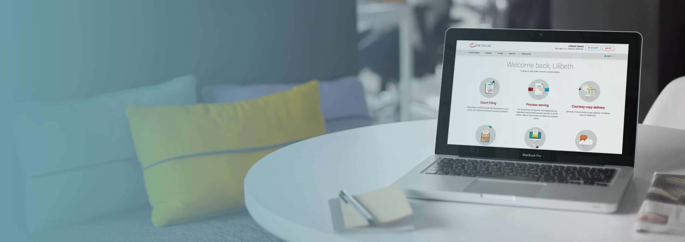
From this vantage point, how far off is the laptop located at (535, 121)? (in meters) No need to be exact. Around 1.1 metres.
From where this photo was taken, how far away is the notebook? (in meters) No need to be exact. Depth: 0.9 metres.
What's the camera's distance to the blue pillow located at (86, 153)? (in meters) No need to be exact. 1.5 metres.
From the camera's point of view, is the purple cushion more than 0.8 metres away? Yes.
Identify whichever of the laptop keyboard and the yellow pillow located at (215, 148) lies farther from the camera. The more distant is the yellow pillow.
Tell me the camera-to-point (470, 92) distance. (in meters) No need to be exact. About 1.1 metres.
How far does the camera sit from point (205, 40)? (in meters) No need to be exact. That's 1.9 metres.
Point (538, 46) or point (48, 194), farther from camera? I'd go with point (48, 194).
